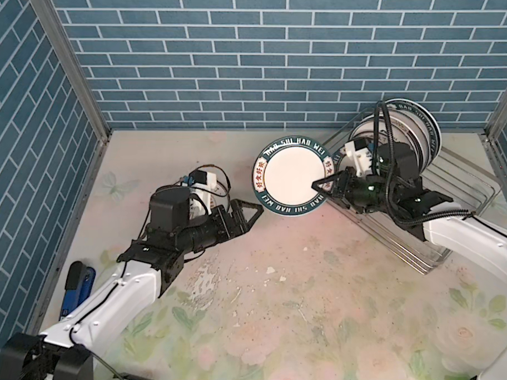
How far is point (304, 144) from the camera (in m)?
0.892
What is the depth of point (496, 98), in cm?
119.2
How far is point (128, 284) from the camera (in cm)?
55.7
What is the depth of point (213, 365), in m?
0.819
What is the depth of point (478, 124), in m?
1.271
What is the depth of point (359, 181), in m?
0.804
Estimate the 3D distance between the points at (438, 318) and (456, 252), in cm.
35.0
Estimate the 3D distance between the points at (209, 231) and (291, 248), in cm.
30.0
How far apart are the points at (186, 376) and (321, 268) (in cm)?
36.2
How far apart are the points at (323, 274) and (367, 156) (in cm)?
30.5
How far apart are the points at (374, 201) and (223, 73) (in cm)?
57.6
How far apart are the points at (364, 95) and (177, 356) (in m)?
0.815
